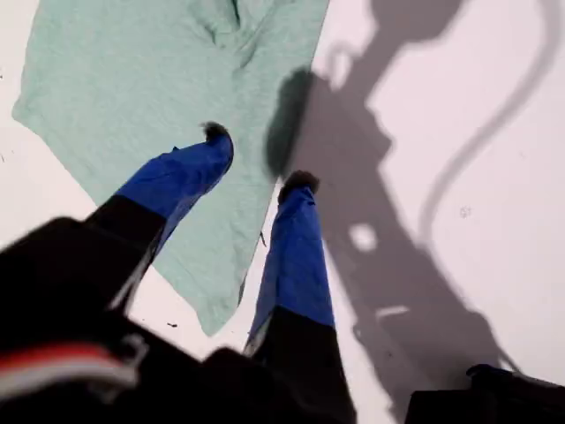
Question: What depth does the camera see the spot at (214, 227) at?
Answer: 328 mm, roughly.

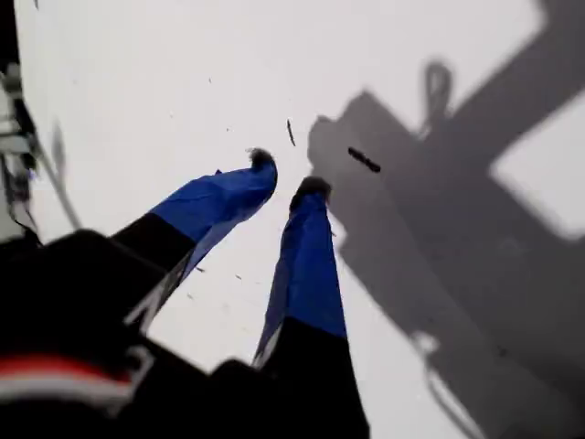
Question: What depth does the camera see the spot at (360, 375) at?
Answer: 194 mm, roughly.

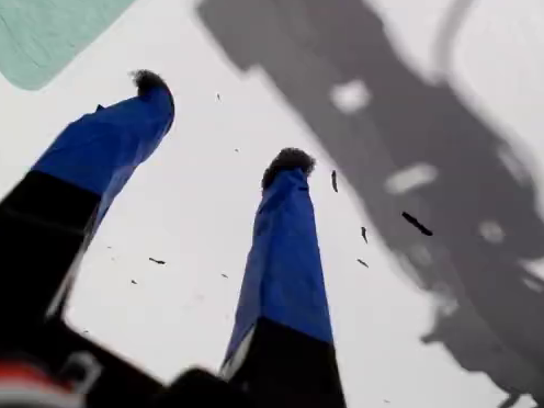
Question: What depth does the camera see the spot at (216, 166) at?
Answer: 264 mm, roughly.

